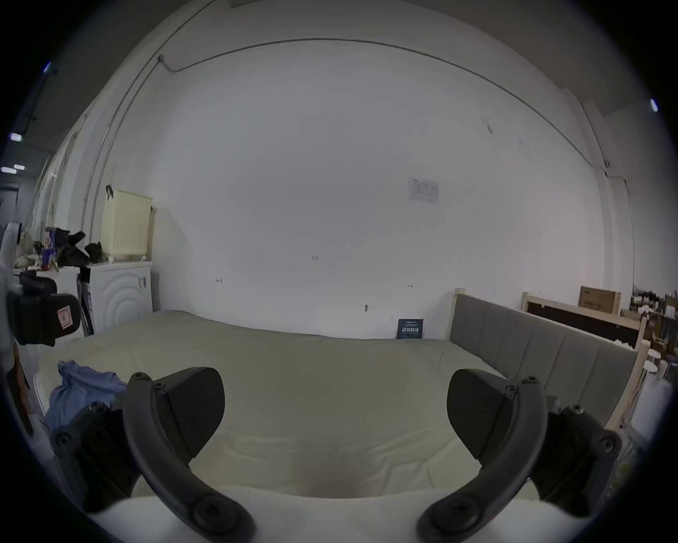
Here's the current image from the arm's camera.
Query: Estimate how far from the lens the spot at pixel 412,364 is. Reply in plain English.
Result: I'd estimate 0.829 meters.
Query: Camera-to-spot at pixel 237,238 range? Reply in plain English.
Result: 1.170 meters from the camera.
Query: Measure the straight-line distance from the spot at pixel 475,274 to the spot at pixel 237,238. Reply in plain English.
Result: Approximately 1.624 meters.
